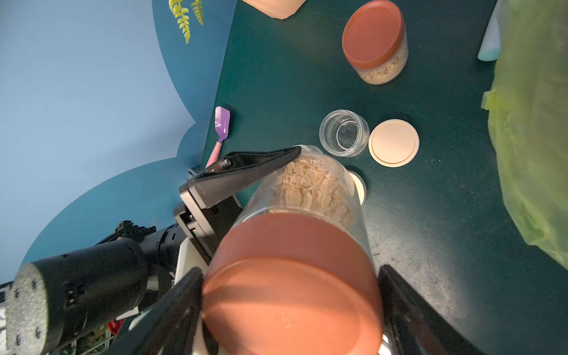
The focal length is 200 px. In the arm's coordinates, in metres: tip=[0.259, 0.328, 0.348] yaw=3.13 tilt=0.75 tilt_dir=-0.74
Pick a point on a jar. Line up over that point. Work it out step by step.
Jar: pixel (375, 45)
Spot straight below the gripper: (285, 279)
Error right in the picture ≈ -0.001 m
Error up in the picture ≈ 0.210 m
Picture right, in the arm's axes = (cos(yaw), sin(yaw)) = (cos(3.13), sin(3.13)) = (-1.000, 0.012)
Picture up, in the arm's axes = (-sin(yaw), cos(yaw)) = (-0.012, -1.000)
Move = error right × picture right + error up × picture up = -0.001 × (-1.000, 0.012) + 0.210 × (-0.012, -1.000) = (-0.002, -0.210) m
Goal = tip + move = (0.259, 0.328) + (-0.002, -0.210) = (0.257, 0.118) m
Length of the move = √((-0.002)² + (-0.210)²) = 0.210 m
Already lined up (within 0.02 m)? 0.210 ≥ 0.02, so no
